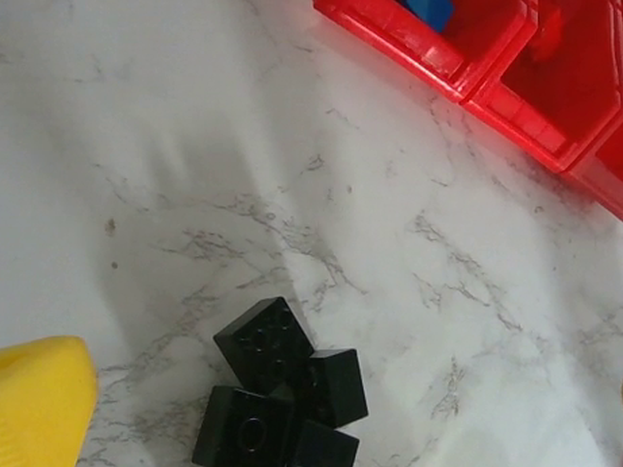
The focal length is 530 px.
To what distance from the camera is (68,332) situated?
21.4 centimetres

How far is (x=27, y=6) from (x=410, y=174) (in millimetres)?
225

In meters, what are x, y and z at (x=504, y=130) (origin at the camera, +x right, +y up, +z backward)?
(0.138, 0.074, -0.364)

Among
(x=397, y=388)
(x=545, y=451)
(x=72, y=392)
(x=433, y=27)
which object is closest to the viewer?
(x=72, y=392)

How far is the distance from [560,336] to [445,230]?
14.7cm

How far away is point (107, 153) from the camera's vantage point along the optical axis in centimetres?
23.4

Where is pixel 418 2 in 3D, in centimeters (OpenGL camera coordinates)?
(6.9, 14.9, -32.8)

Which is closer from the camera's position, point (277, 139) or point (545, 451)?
point (277, 139)

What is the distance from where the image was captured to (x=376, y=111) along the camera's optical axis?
13.18 inches

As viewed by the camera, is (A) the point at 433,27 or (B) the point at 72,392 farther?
(A) the point at 433,27

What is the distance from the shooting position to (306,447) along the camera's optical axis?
22.7 cm

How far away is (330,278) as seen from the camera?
0.290 meters

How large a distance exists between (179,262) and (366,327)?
0.370 ft

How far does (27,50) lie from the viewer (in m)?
0.223

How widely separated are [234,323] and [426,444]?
0.469 ft

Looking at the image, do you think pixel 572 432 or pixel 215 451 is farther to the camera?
pixel 572 432

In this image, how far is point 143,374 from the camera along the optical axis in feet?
0.744

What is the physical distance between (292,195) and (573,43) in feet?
0.975

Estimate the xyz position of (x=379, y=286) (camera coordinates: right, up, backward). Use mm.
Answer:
(40, -31, -309)

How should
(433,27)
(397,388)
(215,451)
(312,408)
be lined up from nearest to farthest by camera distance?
(215,451), (312,408), (397,388), (433,27)

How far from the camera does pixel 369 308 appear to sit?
0.302 metres

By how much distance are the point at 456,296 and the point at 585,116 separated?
0.179 m

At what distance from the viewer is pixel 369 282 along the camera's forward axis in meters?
0.306
